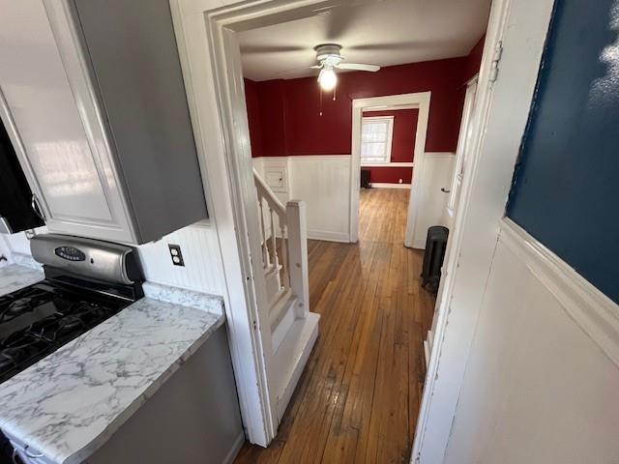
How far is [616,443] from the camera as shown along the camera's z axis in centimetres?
29

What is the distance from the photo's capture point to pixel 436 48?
256 centimetres

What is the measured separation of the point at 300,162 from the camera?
394cm

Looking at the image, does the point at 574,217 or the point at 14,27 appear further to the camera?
the point at 14,27

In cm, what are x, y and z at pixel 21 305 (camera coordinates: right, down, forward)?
(-134, 34, 117)

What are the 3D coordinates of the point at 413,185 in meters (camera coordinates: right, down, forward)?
(1.41, -0.63, 3.39)

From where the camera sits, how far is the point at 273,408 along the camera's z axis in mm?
1377

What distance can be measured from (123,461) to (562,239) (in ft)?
4.08

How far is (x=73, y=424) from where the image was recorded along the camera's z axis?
0.66m

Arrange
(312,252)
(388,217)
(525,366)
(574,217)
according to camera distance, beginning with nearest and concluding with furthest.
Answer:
1. (574,217)
2. (525,366)
3. (312,252)
4. (388,217)

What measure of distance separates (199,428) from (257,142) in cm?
362

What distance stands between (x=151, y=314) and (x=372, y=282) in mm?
2336

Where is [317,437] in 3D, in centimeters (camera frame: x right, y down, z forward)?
(5, 117, 142)

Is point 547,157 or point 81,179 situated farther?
point 81,179

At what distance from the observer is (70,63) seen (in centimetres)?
61

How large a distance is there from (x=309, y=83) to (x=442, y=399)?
3.76 meters

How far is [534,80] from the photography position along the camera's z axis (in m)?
0.61

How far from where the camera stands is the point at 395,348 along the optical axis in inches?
79.2

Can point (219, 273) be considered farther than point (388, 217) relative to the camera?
No

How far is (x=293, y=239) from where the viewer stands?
1834 mm

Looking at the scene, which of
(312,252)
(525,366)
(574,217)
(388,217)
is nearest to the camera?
(574,217)

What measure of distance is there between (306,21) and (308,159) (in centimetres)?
207

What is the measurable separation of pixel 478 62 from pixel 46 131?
10.1 ft
